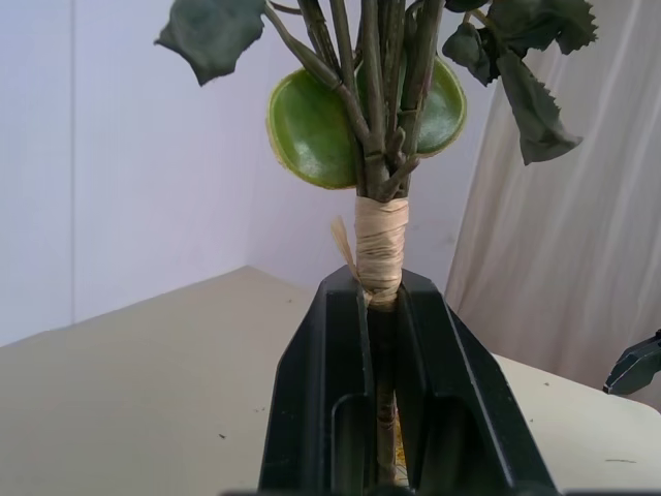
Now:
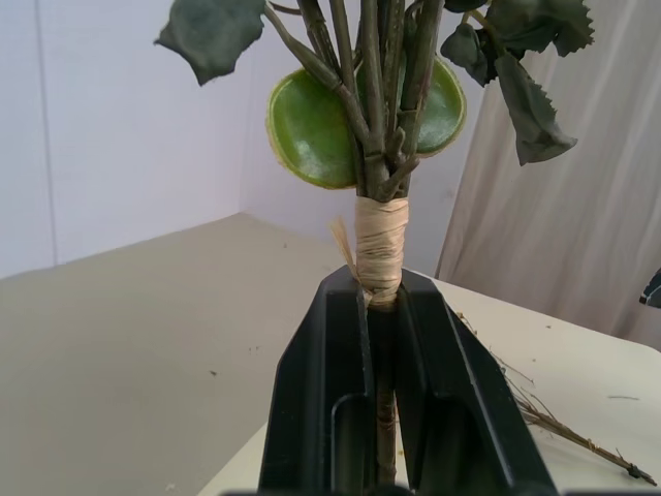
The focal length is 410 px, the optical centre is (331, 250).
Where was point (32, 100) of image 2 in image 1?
[59, 174]
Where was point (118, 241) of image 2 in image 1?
[131, 296]
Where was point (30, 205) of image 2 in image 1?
[52, 268]
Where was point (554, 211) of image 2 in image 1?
[553, 257]
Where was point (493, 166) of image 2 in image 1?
[492, 214]
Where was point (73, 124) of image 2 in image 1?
[95, 192]
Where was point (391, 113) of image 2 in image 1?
moved
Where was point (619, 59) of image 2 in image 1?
[607, 115]
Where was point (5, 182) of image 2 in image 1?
[31, 249]
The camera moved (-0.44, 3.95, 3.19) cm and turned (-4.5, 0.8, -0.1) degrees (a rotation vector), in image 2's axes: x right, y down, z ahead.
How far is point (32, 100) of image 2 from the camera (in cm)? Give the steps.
In image 1: (59, 174)
Lens distortion: too large to triangulate
Estimated depth ≈ 49.2 cm
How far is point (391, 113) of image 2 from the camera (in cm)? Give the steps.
In image 1: it moved, so can't triangulate
Estimated depth ≈ 8.3 cm
